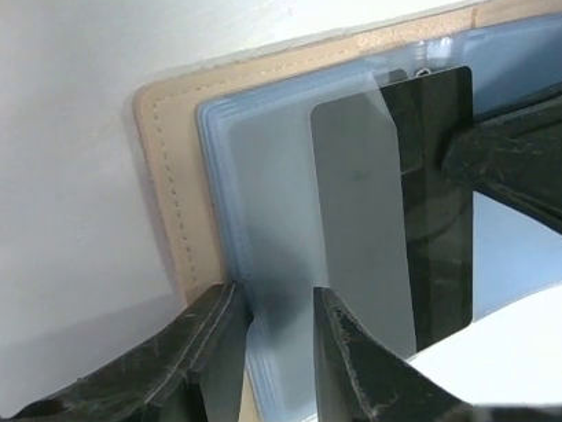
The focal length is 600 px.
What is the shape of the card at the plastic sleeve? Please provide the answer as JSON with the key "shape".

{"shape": "rectangle with rounded corners"}

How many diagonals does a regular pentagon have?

Five diagonals

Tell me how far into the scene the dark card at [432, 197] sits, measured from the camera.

about 0.173 m

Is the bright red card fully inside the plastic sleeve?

The card is dark grey or black rather than bright red, and it is only partly inside the sleeve.

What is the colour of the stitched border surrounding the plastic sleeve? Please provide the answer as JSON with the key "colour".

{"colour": "beige"}

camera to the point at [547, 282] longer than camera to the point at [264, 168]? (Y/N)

Y

